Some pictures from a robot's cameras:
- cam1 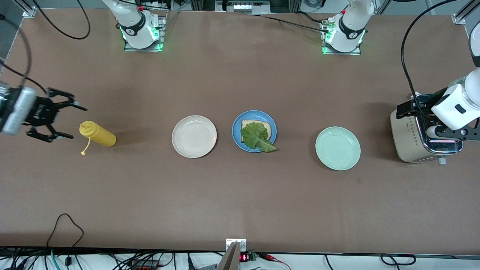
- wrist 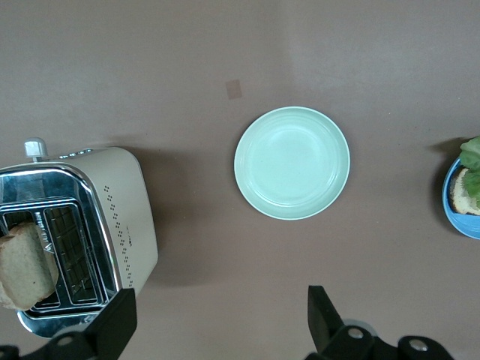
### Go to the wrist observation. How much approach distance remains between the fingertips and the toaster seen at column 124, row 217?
0.252 meters

